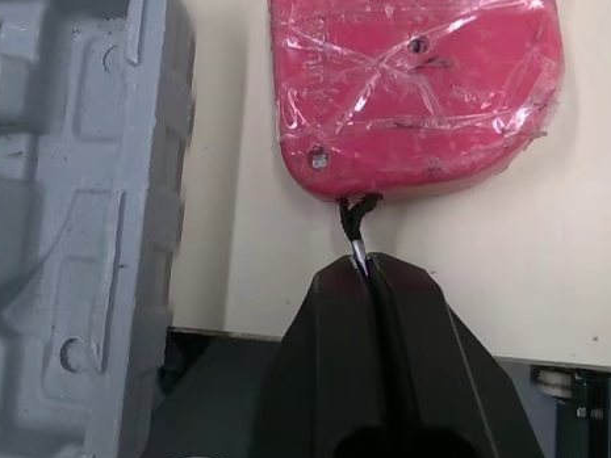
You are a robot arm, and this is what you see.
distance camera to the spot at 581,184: 4.2in
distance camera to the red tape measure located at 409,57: 3.9in
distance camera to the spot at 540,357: 4.1in
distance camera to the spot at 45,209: 4.8in
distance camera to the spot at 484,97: 3.8in
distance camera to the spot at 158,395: 4.7in
